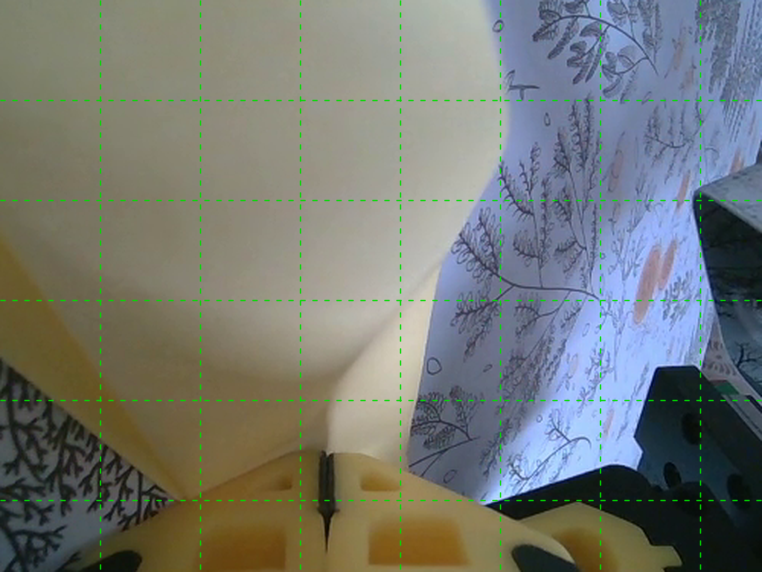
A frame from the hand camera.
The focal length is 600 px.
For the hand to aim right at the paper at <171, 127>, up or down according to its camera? up
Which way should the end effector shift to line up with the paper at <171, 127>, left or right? left
